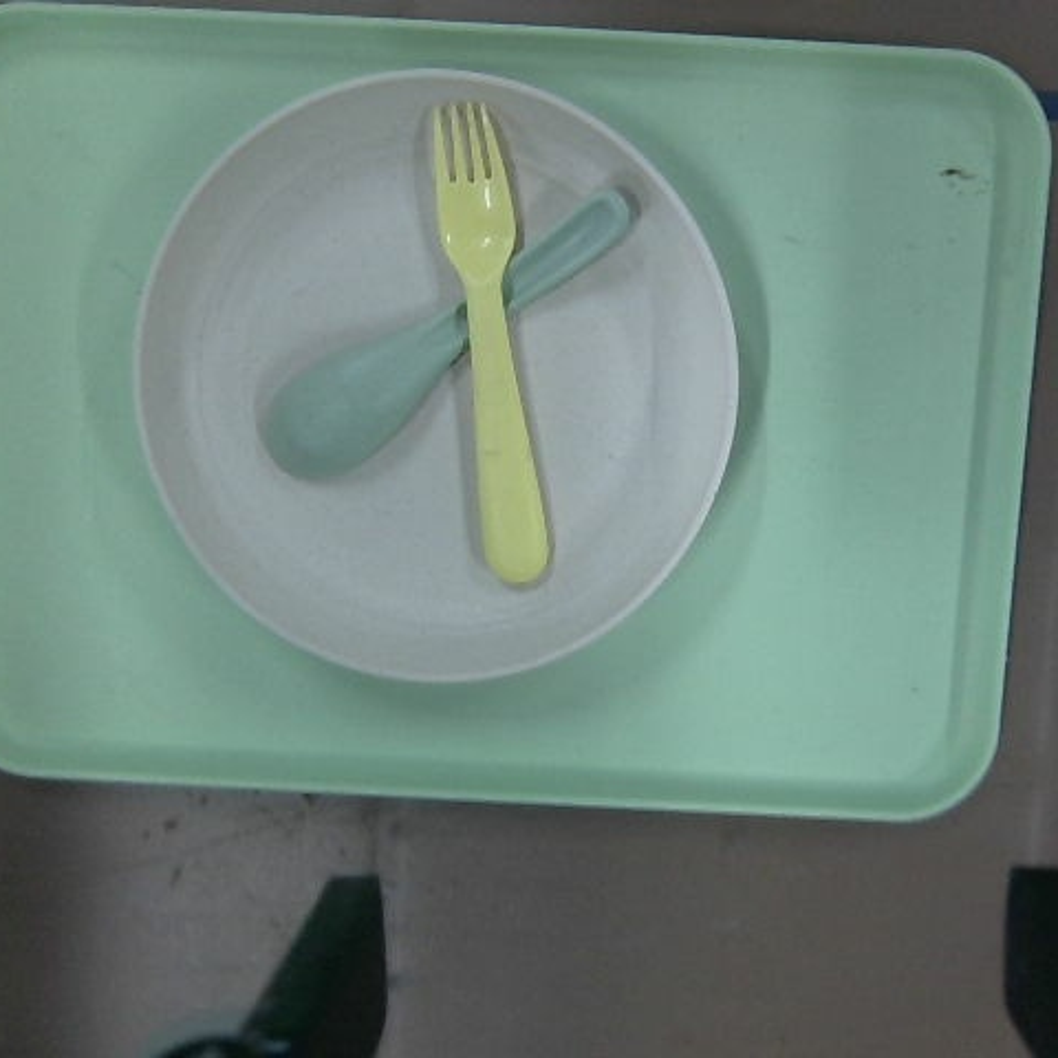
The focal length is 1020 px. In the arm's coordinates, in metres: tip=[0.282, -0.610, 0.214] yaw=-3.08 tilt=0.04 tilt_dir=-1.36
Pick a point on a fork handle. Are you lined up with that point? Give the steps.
Fork handle: pixel (508, 483)
Spot straight below the gripper: (653, 661)
Offset right in the picture ≈ -0.050 m
Offset up in the picture ≈ 0.065 m
Picture right, in the arm's axes = (cos(yaw), sin(yaw)) = (cos(-3.08), sin(-3.08)) = (-0.998, -0.062)
Picture up, in the arm's axes = (-sin(yaw), cos(yaw)) = (0.062, -0.998)
Move = offset right · picture right + offset up · picture up = -0.050 · (-0.998, -0.062) + 0.065 · (0.062, -0.998) = (0.054, -0.062) m
Goal = tip + move = (0.282, -0.610) + (0.054, -0.062) = (0.336, -0.672) m
Distance to move = √(0.054² + (-0.062)²) = 0.082 m
Lined up (within 0.02 m)? 0.082 ≥ 0.02, so no
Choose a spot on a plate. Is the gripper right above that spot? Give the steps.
Plate: pixel (303, 252)
Spot straight below the gripper: (653, 661)
Offset right in the picture ≈ -0.119 m
Offset up in the picture ≈ 0.147 m
Picture right, in the arm's axes = (cos(yaw), sin(yaw)) = (cos(-3.08), sin(-3.08)) = (-0.998, -0.062)
Picture up, in the arm's axes = (-sin(yaw), cos(yaw)) = (0.062, -0.998)
Move = offset right · picture right + offset up · picture up = -0.119 · (-0.998, -0.062) + 0.147 · (0.062, -0.998) = (0.128, -0.139) m
Goal = tip + move = (0.282, -0.610) + (0.128, -0.139) = (0.410, -0.749) m
Distance to move = √(0.128² + (-0.139)²) = 0.189 m
Lined up (within 0.02 m)? 0.189 ≥ 0.02, so no
